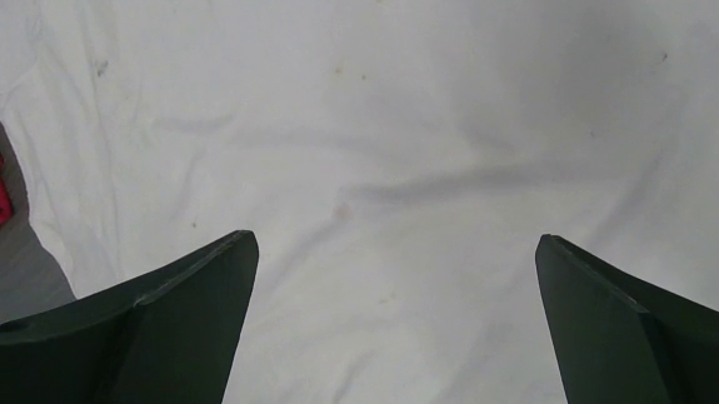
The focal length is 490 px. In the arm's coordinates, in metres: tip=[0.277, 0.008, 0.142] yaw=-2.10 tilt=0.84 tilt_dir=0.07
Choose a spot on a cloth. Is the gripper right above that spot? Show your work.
Cloth: pixel (409, 79)
Going straight down, the gripper lands at: (524, 173)
Gap right in the picture ~ -0.069 m
Gap up in the picture ~ 0.047 m
Picture right, in the arm's axes = (cos(yaw), sin(yaw)) = (cos(-2.10), sin(-2.10)) = (-0.505, -0.863)
Picture up, in the arm's axes = (-sin(yaw), cos(yaw)) = (0.863, -0.505)
Move = gap right * picture right + gap up * picture up = -0.069 * (-0.505, -0.863) + 0.047 * (0.863, -0.505) = (0.075, 0.036) m
Target = tip + move = (0.277, 0.008) + (0.075, 0.036) = (0.352, 0.044) m
Distance to move = sqrt(0.075**2 + 0.036**2) = 0.083 m
Lined up (within 0.02 m)? 0.083 >= 0.02, so no
